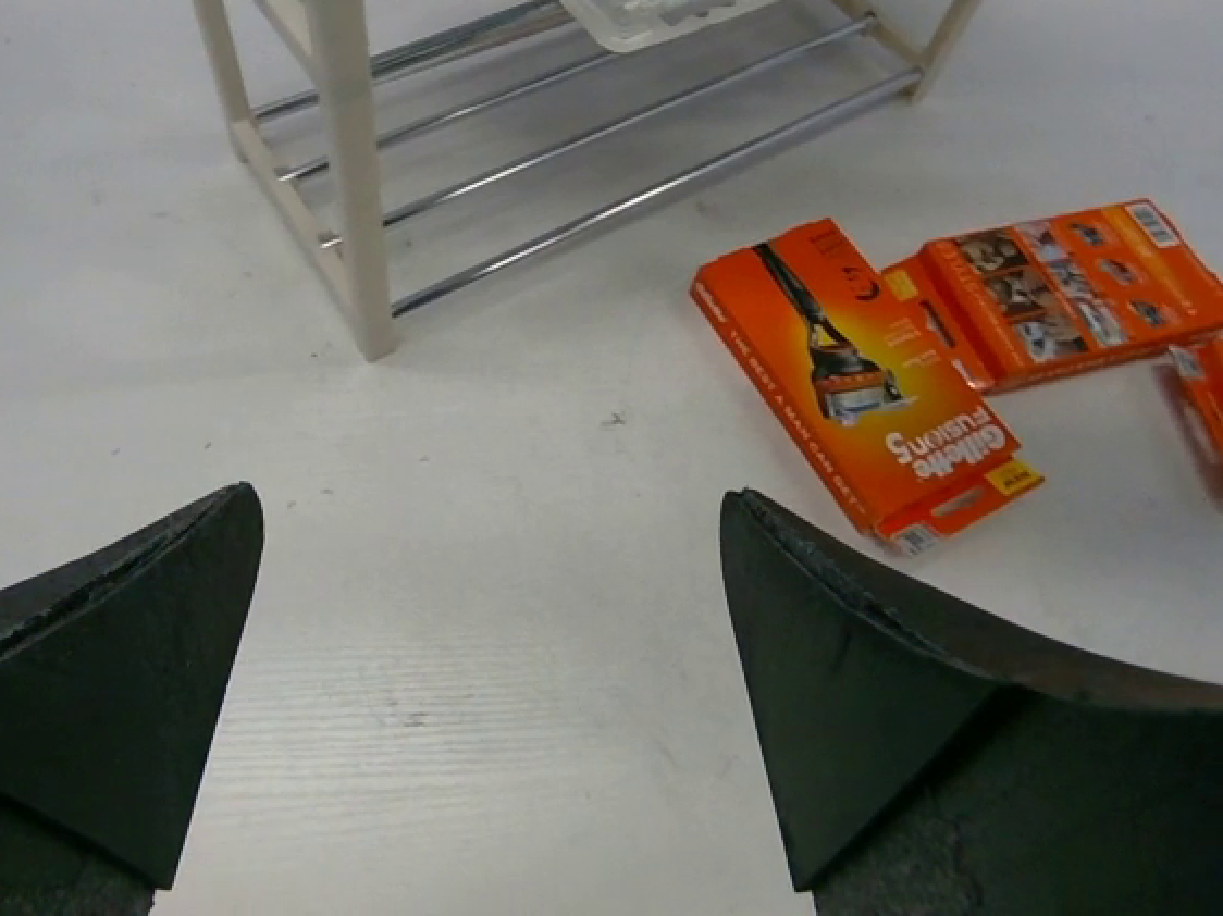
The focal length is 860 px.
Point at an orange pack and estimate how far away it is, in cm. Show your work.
Location: (843, 360)
Endpoints: (764, 244), (966, 525)
Size in the image = sqrt((966 - 764)^2 + (525 - 244)^2) = 346 px
Real size: about 19.2 cm
Distance = focal length * real size / size in the image = 860 * 19.2 / 346 = 47.7 cm
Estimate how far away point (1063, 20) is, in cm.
68.0
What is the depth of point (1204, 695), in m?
0.066
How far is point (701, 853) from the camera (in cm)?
37.0
